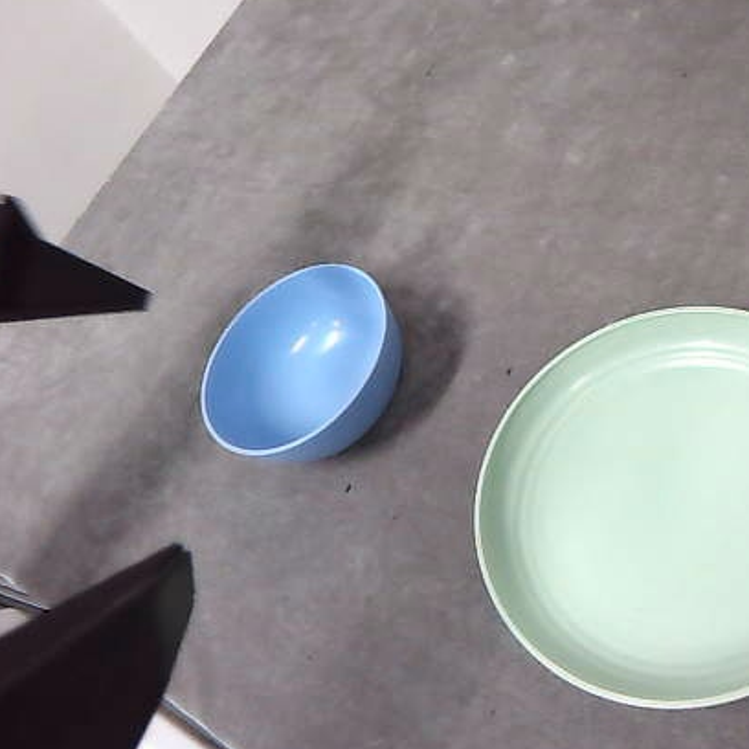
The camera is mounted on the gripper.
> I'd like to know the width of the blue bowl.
13.2 centimeters.
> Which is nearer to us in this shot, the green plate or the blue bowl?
The green plate.
